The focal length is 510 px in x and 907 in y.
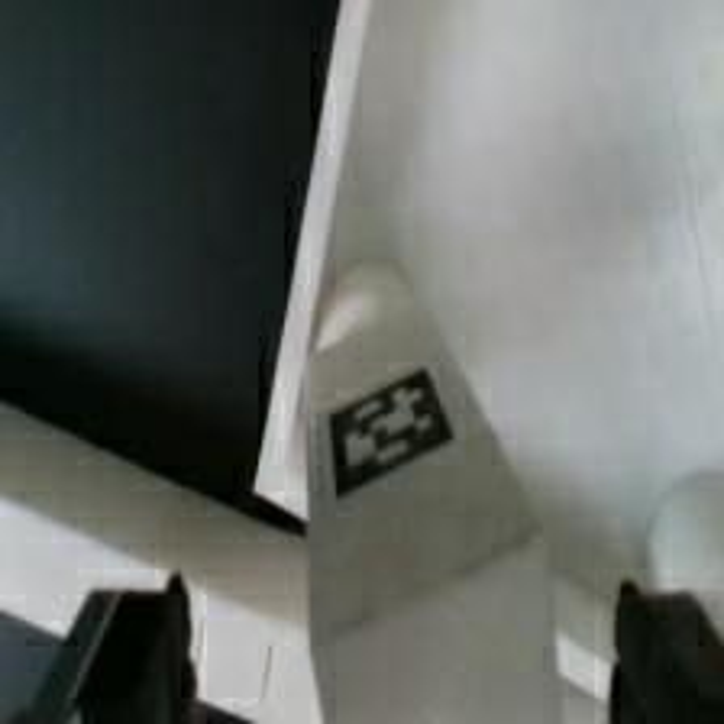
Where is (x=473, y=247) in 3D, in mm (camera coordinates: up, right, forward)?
(19, 33, 157)

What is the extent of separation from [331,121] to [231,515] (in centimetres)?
8.5

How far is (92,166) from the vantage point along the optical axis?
15.6 cm

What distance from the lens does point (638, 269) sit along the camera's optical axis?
0.158 meters

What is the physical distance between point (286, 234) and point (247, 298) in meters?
0.017

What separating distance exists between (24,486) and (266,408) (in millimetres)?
70

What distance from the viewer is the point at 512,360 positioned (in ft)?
0.533

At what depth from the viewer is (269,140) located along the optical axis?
15.4 centimetres

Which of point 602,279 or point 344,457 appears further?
point 602,279

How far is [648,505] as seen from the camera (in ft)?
0.557

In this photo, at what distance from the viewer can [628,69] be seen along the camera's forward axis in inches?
5.86

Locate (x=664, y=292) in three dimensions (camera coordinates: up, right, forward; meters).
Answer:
(0.011, 0.092, 0.159)

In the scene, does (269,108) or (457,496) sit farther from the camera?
(269,108)

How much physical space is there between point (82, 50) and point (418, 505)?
13.4 centimetres

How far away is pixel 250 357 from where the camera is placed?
0.542ft

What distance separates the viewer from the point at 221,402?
16.8 cm

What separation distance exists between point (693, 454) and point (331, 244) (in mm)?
124

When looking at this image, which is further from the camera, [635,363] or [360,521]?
[635,363]

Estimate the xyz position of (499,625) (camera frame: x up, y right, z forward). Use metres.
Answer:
(-0.020, 0.017, 0.067)

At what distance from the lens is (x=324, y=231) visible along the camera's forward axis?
0.425 feet

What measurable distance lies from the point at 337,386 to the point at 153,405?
8.7 cm
